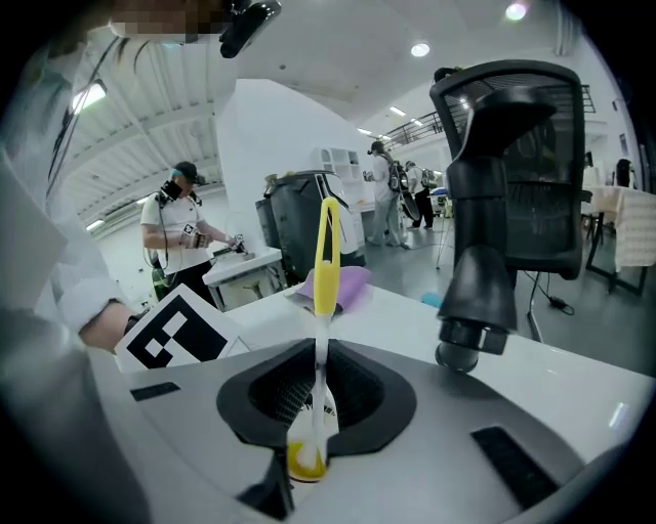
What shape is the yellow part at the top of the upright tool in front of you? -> It is a long, narrow loop with an opening through the middle.
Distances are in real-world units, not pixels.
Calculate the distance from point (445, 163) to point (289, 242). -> 5.38 metres.
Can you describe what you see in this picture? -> A white and yellow tool stands upright in front of a white table, with a black mesh chair to the right and several people working in a bright, white-walled room behind.
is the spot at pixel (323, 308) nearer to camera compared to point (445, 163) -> Yes.
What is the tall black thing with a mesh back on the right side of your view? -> An office chair
